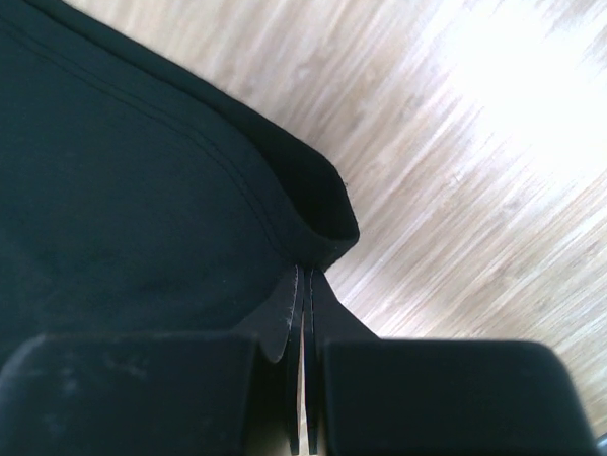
what is distance of pixel x=20, y=314 to the camera
264 millimeters
Which one's further back, pixel x=18, y=304 or pixel x=326, y=109?
pixel x=18, y=304
What is the depth value of pixel x=220, y=162?
199 millimeters
So how far is pixel x=326, y=109 from pixel x=18, y=304?
235 millimeters
What's the depth of pixel x=218, y=124 in this frame?
195 millimeters
